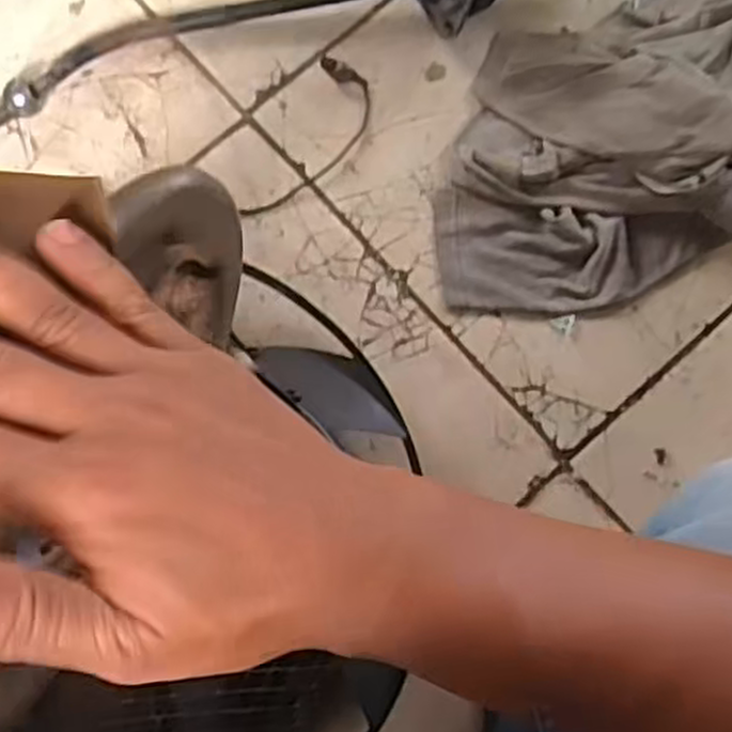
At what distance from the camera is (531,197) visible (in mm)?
740

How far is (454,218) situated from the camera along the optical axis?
2.449 feet

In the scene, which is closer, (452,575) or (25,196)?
(452,575)

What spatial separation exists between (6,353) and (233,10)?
0.61 metres

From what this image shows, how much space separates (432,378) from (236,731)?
0.33 m

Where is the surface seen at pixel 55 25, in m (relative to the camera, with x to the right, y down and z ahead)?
(-0.277, -0.300, 0.739)

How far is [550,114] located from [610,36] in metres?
0.09

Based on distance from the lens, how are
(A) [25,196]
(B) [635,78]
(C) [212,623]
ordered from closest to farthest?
(C) [212,623] < (A) [25,196] < (B) [635,78]

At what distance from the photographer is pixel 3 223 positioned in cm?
26.5

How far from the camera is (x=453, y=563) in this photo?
236 mm

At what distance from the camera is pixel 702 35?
2.516 ft

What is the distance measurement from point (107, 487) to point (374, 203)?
0.56m

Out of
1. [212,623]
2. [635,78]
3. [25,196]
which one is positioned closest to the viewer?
[212,623]

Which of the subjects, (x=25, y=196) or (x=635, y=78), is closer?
(x=25, y=196)

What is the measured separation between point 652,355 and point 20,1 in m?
0.63

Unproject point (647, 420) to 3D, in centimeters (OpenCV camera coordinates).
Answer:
(22.9, 4.7, 72.2)

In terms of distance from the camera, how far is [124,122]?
0.73 m

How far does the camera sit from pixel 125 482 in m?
0.22

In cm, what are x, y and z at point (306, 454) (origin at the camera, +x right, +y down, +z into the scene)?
(-1.9, 2.7, 24.8)

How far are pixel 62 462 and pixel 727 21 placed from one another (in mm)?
738

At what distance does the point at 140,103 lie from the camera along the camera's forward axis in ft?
2.42

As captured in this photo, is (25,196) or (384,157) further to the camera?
(384,157)

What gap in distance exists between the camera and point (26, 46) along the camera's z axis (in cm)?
73.3
